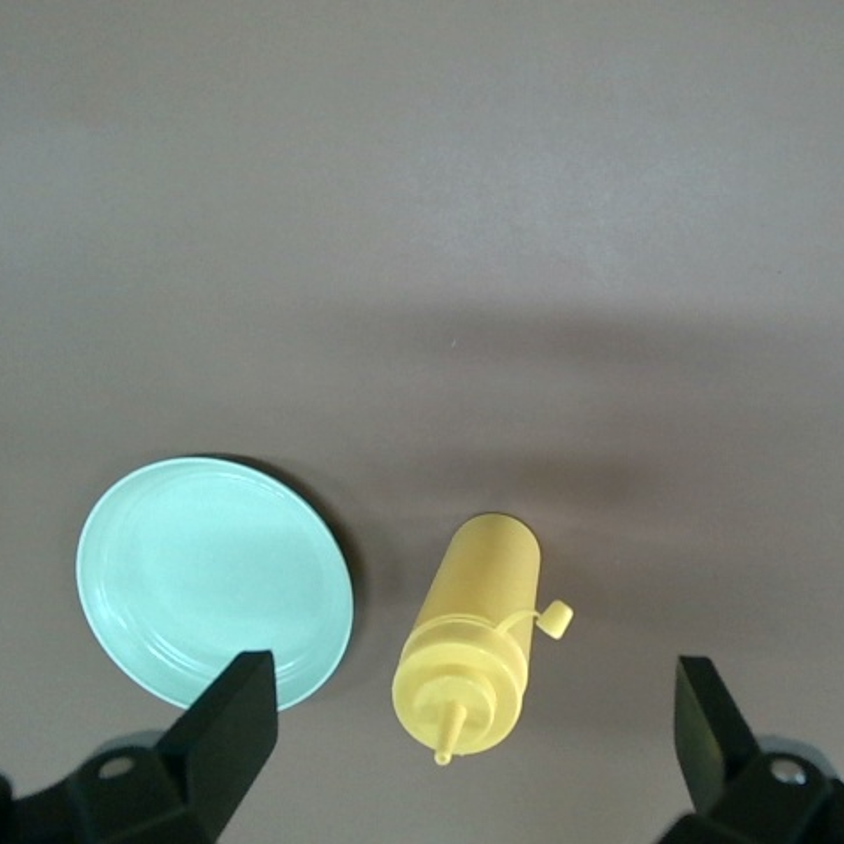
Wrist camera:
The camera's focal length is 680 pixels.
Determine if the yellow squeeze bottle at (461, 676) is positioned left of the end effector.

Yes.

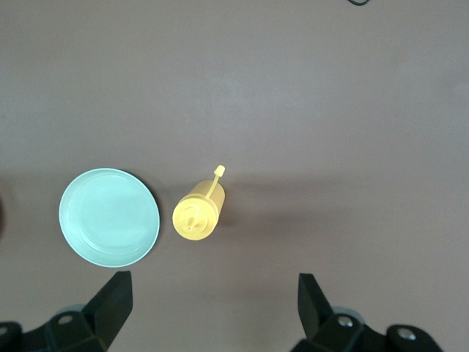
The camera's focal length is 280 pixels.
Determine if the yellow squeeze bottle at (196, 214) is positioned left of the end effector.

Yes.

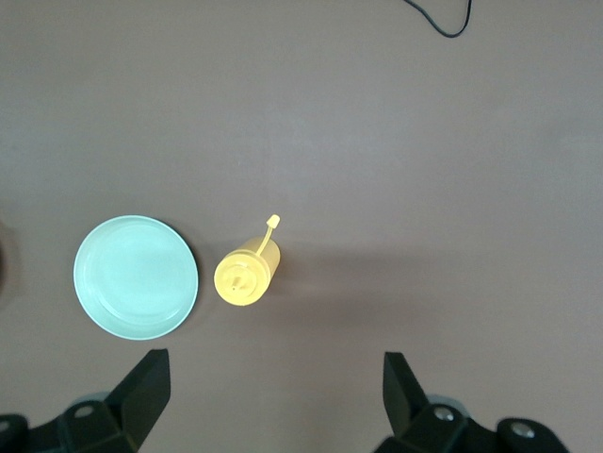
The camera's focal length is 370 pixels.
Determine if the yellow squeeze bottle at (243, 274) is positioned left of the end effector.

Yes.

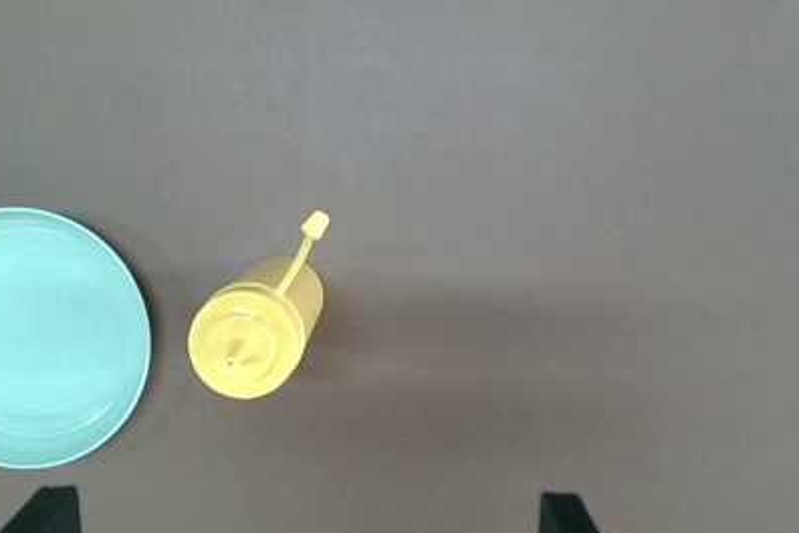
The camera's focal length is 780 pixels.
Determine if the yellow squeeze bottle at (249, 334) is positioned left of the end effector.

Yes.

